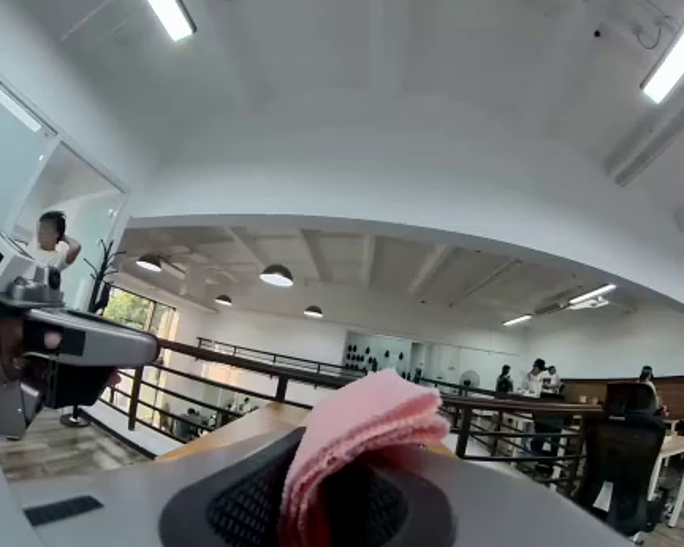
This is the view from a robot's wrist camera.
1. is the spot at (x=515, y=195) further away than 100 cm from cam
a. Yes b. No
a
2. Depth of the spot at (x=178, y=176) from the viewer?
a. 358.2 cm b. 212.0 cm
b
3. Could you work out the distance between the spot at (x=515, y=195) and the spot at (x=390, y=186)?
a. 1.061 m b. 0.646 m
a
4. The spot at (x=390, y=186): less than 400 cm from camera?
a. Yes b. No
a
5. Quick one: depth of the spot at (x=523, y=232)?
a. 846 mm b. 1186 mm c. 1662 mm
c
